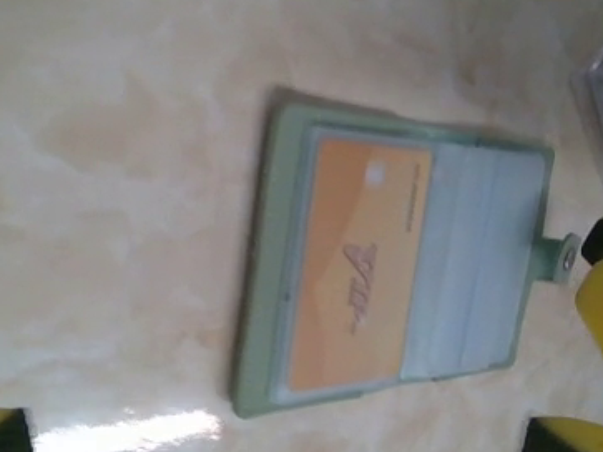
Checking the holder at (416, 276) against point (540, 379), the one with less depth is the holder at (416, 276).
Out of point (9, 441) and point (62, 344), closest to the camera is point (9, 441).
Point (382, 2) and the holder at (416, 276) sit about 10 centimetres from each other.
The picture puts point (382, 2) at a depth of 23 centimetres.
